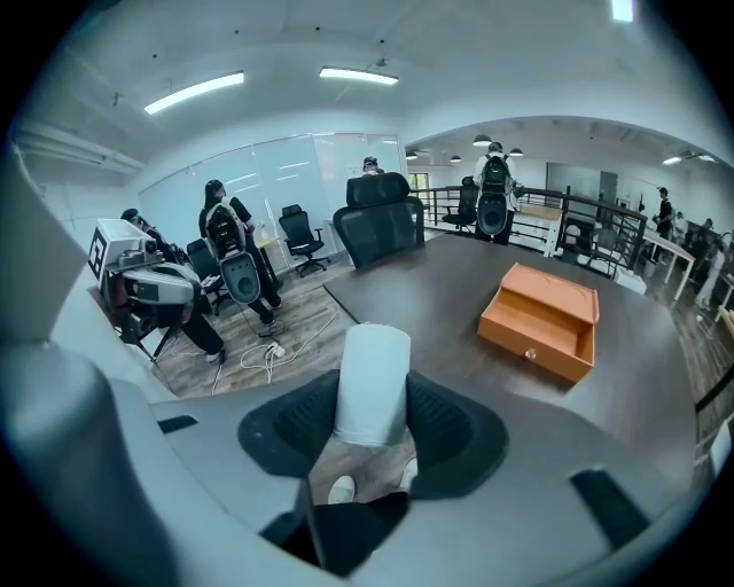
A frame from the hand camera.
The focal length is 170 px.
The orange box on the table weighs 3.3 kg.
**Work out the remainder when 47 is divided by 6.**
The remainder is 5.

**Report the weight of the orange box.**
The orange box weighs 3.3 kg.

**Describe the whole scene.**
A gripper holds a white cylinder beside a dark table with an open orange box on it, seen through a wide fisheye lens. Behind it is a bright indoor workspace with black office chairs, glass-like panels and a railing. Several people stand around the room, some wearing backpack-like gear.

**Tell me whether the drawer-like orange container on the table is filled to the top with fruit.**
No, the orange container has no fruit in it.

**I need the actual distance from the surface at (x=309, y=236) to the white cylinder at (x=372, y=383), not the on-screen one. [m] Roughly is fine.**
3.3

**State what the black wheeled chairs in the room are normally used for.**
They are normally used for sitting on, usually while working at a desk.

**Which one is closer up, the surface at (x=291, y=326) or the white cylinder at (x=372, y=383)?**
white cylinder at (x=372, y=383)

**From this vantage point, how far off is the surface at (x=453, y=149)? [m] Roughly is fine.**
3.9

